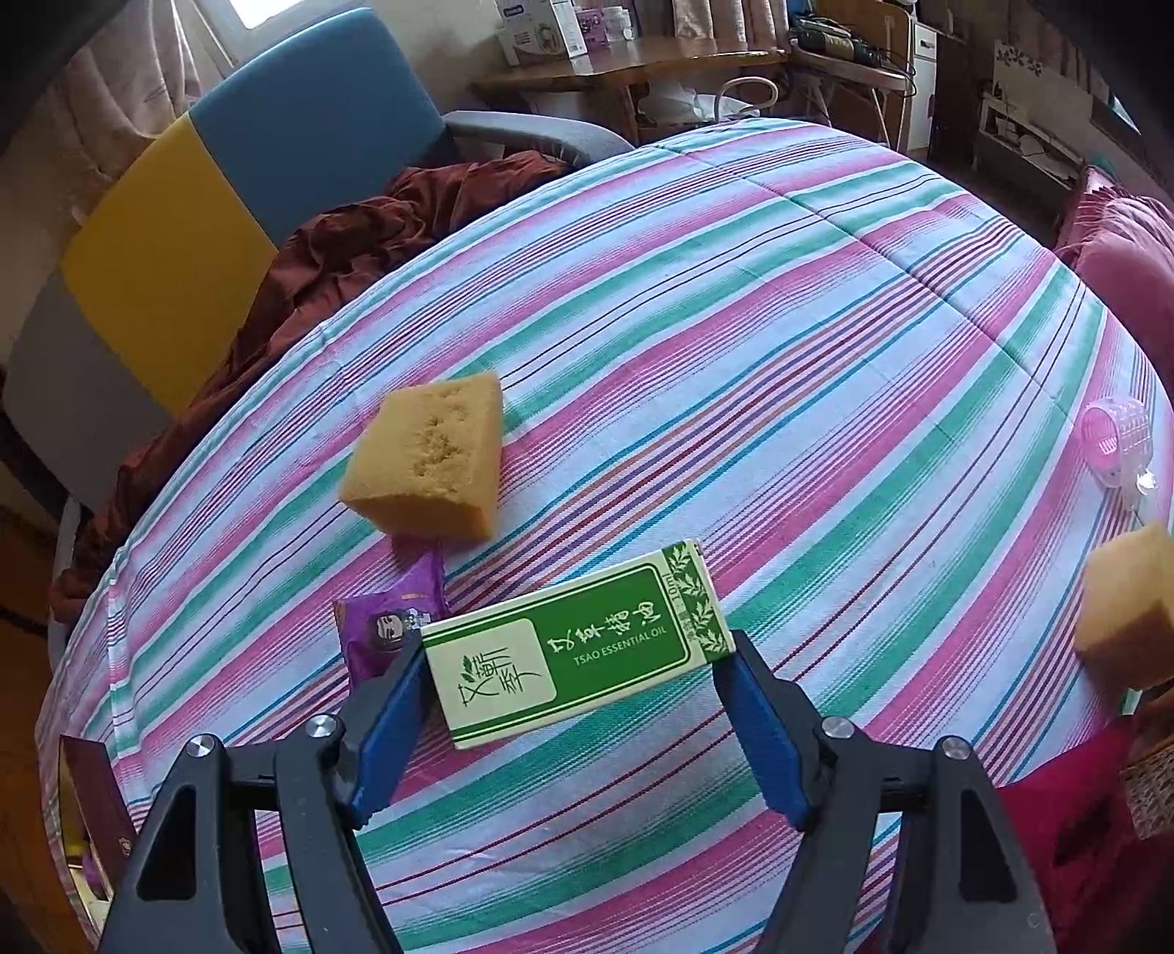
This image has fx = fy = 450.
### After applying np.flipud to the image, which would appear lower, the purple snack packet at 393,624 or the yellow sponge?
the yellow sponge

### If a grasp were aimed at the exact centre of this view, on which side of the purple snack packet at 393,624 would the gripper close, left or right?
right

